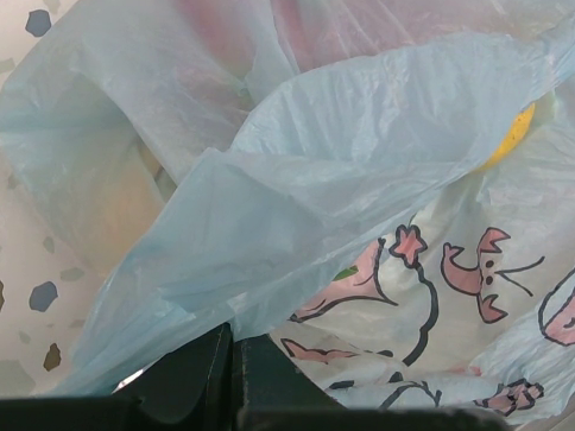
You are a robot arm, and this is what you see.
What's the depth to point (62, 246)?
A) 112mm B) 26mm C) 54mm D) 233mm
D) 233mm
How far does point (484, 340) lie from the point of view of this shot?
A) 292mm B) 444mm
A) 292mm
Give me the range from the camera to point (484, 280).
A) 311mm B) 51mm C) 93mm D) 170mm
A) 311mm
